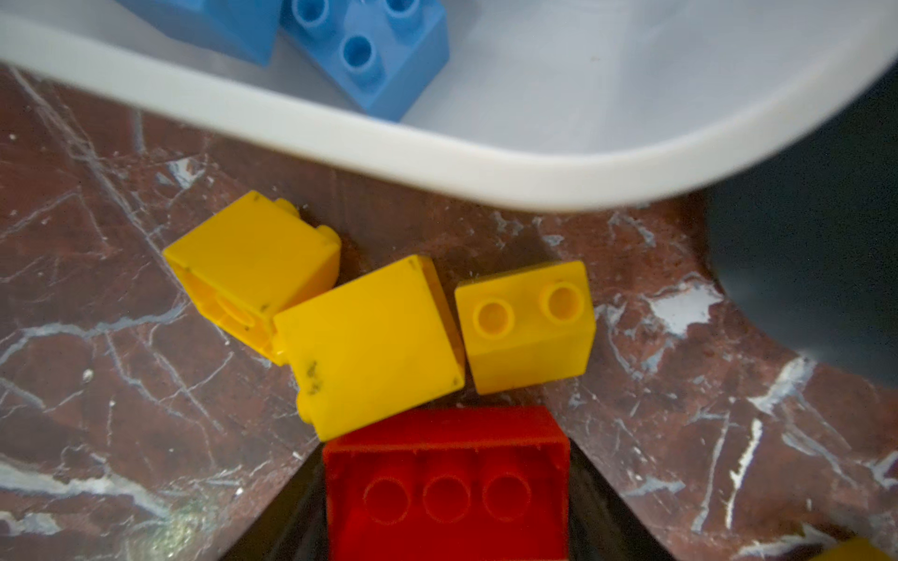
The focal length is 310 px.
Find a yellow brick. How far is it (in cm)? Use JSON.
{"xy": [525, 312], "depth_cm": 7.6}
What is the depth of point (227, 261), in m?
0.081
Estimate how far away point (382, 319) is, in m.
0.075
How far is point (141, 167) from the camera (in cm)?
10.9
